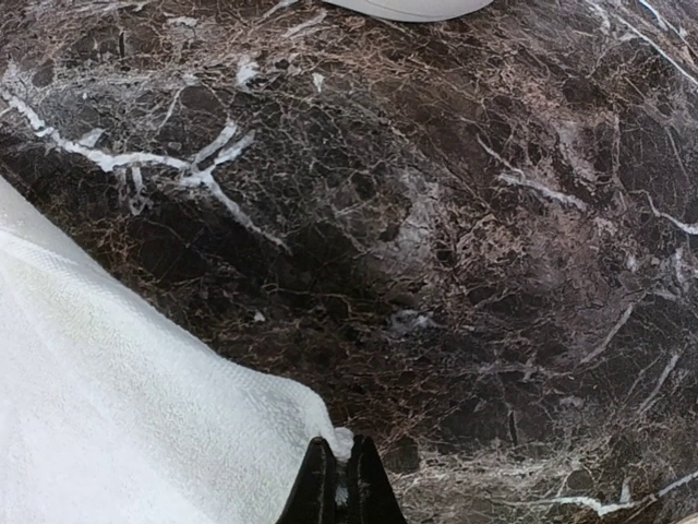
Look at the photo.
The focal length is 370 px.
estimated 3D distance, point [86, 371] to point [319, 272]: 102 millimetres
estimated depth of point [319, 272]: 136 millimetres
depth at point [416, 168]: 140 millimetres
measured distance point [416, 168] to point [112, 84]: 140 millimetres
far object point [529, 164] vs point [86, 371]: Point [529, 164]
